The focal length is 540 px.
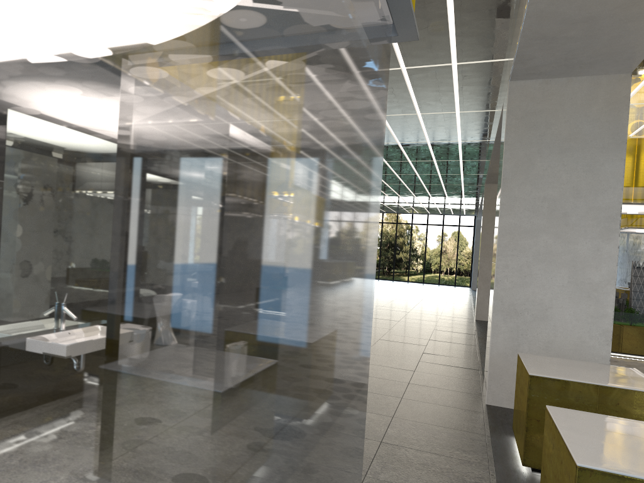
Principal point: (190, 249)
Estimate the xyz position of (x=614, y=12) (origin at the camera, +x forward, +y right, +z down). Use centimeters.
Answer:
(623, 491, -275)

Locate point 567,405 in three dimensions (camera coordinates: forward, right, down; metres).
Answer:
(5.90, 4.12, 1.71)

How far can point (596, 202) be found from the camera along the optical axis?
829 centimetres

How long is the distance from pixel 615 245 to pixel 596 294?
0.78m

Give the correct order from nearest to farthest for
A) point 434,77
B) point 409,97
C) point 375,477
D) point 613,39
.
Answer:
point 375,477
point 613,39
point 434,77
point 409,97

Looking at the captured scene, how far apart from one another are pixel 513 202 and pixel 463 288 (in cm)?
3740

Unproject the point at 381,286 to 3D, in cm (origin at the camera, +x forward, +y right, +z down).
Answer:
(3808, 1346, 261)

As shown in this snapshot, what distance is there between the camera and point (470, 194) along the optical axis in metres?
29.5

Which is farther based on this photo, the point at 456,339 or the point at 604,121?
the point at 456,339

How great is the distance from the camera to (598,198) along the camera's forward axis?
8280 millimetres

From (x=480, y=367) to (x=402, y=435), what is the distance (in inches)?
236

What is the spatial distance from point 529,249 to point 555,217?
2.04 ft

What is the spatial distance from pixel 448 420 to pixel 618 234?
3880mm

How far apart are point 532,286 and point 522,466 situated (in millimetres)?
3464

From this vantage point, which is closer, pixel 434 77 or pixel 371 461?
pixel 371 461

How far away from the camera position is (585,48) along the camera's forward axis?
7.32 meters

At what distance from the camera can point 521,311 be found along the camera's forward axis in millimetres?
8728

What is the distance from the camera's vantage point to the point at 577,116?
8414mm

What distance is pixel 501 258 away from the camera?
8.86 metres

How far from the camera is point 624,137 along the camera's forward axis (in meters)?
8.14

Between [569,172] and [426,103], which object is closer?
[569,172]

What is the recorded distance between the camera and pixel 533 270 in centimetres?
866

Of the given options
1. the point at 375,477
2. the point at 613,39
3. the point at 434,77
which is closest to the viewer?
the point at 375,477
